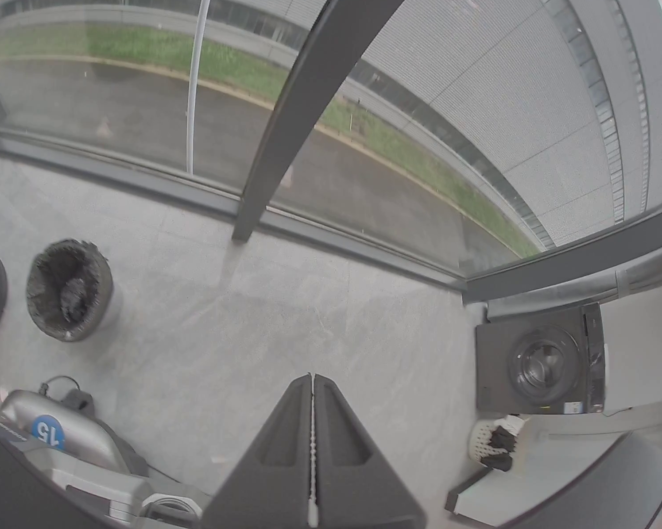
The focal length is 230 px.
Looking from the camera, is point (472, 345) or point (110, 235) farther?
point (472, 345)

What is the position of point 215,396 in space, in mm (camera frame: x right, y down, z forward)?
(-372, 443, 646)

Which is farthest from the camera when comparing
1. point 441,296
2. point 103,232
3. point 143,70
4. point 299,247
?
point 441,296

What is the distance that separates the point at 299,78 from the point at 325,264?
2.549ft

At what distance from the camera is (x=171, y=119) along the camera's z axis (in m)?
0.49

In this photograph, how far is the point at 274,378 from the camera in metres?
0.76

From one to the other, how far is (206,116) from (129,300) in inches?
24.44

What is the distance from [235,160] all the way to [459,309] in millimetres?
1554

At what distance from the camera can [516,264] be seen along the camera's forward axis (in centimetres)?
118.4

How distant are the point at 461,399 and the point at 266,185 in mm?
1606

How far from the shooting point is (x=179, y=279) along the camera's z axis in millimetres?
688

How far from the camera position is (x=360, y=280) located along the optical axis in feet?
3.55

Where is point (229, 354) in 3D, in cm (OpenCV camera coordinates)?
(-33.9, 30.9, 71.1)

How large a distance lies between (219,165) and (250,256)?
1.148 ft

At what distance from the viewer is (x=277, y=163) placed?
45.8 cm

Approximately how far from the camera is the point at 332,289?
3.254 ft

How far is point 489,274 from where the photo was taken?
1.34 metres

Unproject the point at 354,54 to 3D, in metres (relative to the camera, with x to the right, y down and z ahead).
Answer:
(0.039, -0.283, 0.243)

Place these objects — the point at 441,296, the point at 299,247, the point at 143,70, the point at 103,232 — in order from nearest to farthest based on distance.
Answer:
1. the point at 143,70
2. the point at 103,232
3. the point at 299,247
4. the point at 441,296

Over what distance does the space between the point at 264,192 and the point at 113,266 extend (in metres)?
0.58

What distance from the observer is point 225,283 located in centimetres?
76.9

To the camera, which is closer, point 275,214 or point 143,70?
point 143,70

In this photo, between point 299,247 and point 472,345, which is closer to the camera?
point 299,247
